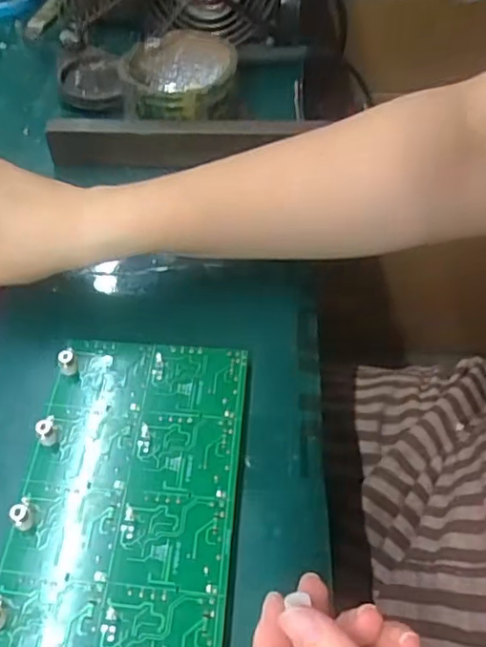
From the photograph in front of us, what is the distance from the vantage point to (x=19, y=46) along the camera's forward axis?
55.9 cm

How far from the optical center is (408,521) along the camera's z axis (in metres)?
0.398

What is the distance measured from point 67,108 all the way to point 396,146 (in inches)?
11.20

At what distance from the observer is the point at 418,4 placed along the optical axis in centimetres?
103.0

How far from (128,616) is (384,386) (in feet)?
0.950

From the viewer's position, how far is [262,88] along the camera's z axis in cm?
55.9

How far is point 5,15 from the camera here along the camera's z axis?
60.0cm

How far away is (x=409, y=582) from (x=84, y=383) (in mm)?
218

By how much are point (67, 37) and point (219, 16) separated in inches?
5.08

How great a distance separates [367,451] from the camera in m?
0.438

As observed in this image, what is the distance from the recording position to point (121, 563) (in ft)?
0.876

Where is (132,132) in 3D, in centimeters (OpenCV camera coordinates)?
(-8.3, -13.4, 44.3)

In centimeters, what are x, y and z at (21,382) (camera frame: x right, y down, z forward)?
(-13.1, 3.6, 34.0)

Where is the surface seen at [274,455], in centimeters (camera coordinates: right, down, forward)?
(1.4, 7.1, 31.6)

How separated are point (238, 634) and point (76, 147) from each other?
1.148ft

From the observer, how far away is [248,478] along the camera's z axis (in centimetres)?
30.6

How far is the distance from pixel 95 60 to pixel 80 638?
18.05 inches

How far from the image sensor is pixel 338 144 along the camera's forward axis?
347 mm
